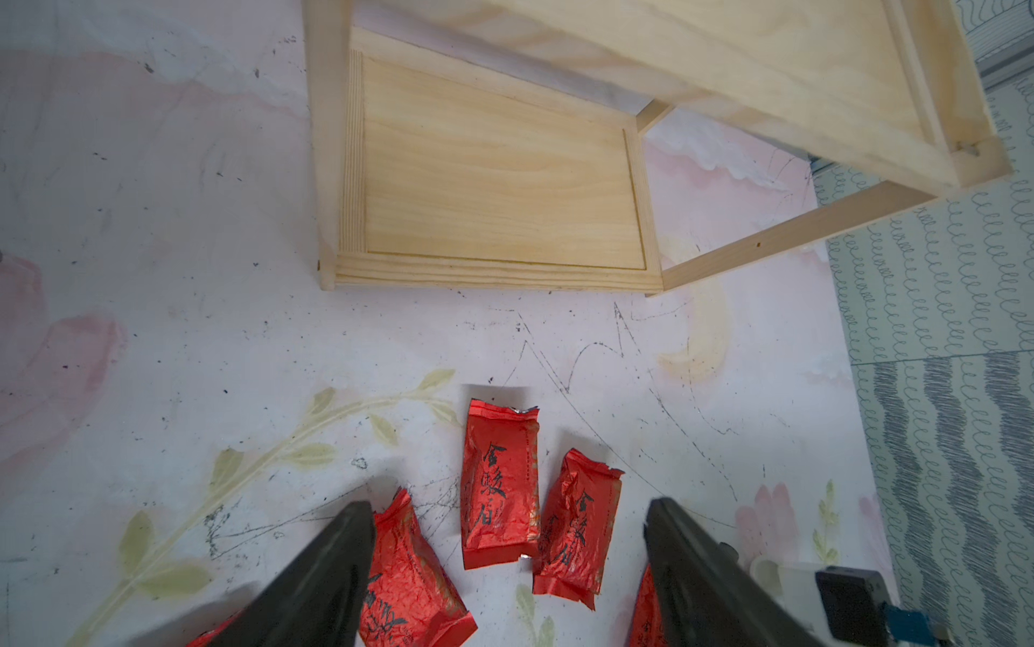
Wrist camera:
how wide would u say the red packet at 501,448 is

5.3 cm.

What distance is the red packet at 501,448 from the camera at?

25.3 cm.

